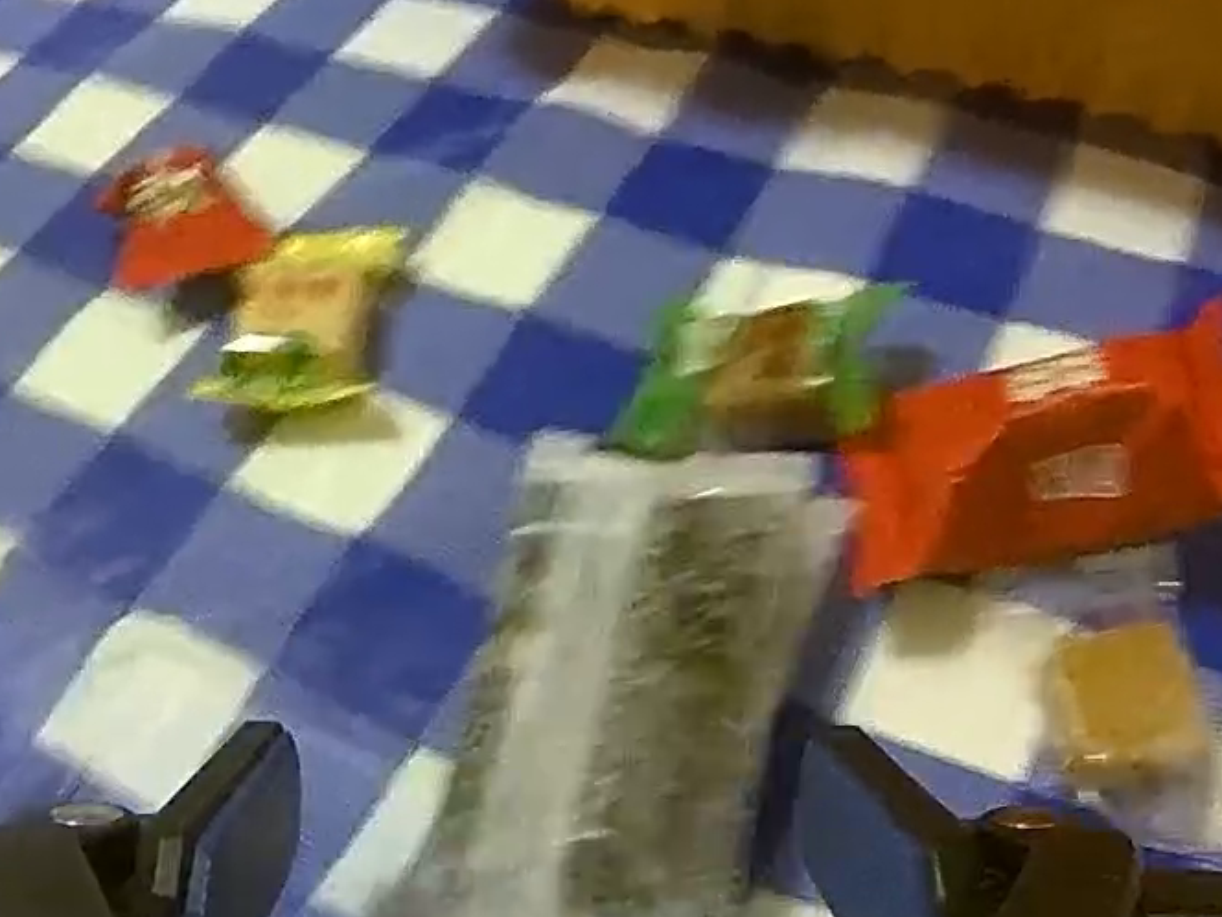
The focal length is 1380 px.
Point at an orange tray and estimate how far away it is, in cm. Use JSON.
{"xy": [1086, 35], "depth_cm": 25.1}
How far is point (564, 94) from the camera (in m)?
0.30
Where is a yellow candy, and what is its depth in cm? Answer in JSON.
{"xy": [308, 315], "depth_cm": 24.5}
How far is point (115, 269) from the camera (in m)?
0.27
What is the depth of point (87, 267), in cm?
27.5
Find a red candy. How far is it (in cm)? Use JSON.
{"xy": [179, 220], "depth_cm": 25.9}
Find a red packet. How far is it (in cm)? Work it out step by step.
Location: (1059, 459)
Edge pixels: (1022, 364), (1076, 561)
Apparent size = √((1076 − 1022)² + (561 − 364)²) = 204 px
Real size ≈ 3.0 cm
Distance from the camera = focal length × real size ÷ apparent size = 1380 × 3.0 ÷ 204 = 20.3 cm
